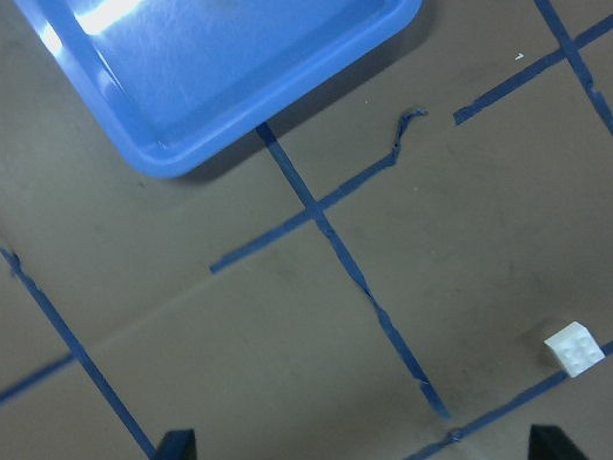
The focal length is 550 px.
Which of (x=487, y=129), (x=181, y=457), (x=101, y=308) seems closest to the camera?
(x=181, y=457)

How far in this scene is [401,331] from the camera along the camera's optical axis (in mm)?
464

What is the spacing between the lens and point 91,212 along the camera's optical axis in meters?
0.462

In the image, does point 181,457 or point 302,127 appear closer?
point 181,457

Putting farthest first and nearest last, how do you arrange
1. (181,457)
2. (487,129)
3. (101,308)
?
(101,308), (487,129), (181,457)

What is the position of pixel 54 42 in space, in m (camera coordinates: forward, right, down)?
(0.415, -0.188, -0.140)

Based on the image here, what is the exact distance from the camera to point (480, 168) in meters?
0.445

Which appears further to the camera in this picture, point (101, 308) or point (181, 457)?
point (101, 308)

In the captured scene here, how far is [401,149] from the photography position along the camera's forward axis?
0.445 metres

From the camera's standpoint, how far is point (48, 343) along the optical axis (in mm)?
478

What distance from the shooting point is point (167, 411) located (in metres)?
0.481

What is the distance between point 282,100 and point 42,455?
14.97 inches

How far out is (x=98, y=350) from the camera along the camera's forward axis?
1.563ft

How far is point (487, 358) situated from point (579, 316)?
0.085 m

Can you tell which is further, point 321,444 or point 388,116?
point 321,444

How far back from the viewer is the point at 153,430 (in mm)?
484

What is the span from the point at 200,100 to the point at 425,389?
30.9 centimetres

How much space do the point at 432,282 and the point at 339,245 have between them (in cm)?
8.4

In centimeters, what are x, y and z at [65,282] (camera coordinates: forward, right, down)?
(47.0, -20.6, 4.5)

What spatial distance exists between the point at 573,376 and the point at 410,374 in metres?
0.133

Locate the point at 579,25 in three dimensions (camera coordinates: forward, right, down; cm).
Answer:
(42.8, 21.5, -16.1)

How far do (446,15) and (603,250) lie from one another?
0.759ft

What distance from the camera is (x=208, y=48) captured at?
442 millimetres
